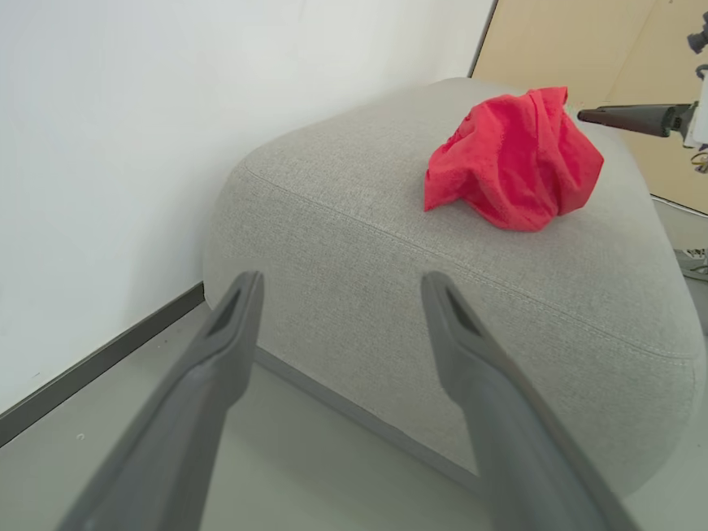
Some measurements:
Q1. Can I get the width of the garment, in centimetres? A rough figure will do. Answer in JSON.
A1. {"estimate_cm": 16}

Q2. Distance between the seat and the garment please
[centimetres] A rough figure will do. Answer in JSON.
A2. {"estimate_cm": 15}

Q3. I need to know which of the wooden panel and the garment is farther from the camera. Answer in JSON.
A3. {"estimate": "wooden panel"}

